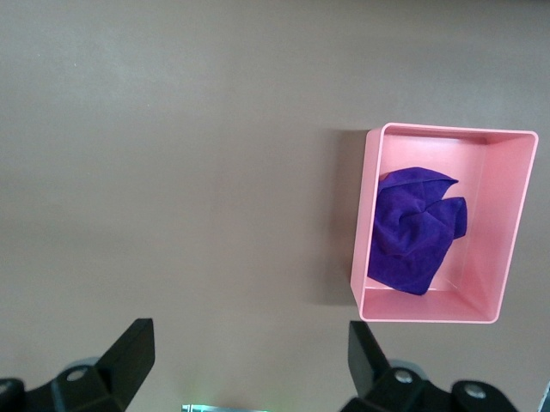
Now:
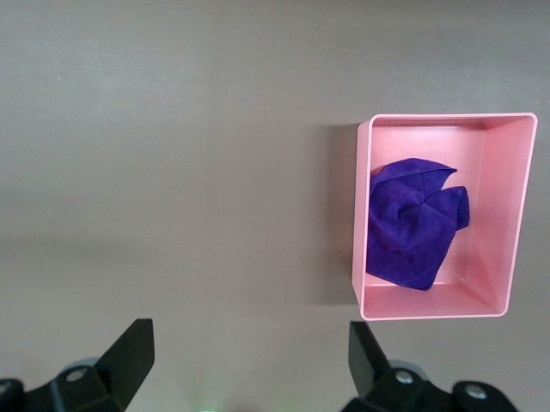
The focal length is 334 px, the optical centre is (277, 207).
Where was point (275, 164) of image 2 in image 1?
[284, 164]
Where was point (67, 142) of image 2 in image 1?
[79, 129]
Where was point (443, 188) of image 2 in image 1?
[443, 197]
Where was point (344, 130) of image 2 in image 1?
[353, 136]
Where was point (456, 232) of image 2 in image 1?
[453, 240]
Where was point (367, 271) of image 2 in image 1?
[367, 273]
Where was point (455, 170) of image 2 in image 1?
[456, 181]
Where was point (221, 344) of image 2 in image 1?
[218, 338]
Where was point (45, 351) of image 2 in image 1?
[40, 337]
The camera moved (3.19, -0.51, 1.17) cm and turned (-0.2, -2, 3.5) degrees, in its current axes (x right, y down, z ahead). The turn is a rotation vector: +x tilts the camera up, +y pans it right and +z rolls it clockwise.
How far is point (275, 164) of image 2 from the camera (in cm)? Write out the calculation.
In image 1: (284, 164)
Lens distortion: small
Without the rotation = (284, 164) rotated by (0.2, 2, -3.5) degrees = (293, 162)
Parallax in x = 293 - 275 = 18 px
Pixels from centre = 293 - 277 = 16 px
Depth = (focal length * move right - pixels from centre * move ahead) / parallax = (334 * 3.19 - 16 * 1.17) / 18 = (1065.46 - 18.72) / 18 = 1046.74 / 18 = 58.2 cm
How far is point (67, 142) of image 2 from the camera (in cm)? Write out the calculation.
In image 1: (79, 129)
Lens distortion: small
Without the rotation = (79, 129) rotated by (0.2, 2, -3.5) degrees = (90, 141)
Parallax in x = 90 - 67 = 23 px
Pixels from centre = 90 - 277 = -187 px
Depth = (focal length * move right - pixels from centre * move ahead) / parallax = (334 * 3.19 - (-187) * 1.17) / 23 = (1065.46 - (-218.79)) / 23 = 1284.25 / 23 = 55.8 cm
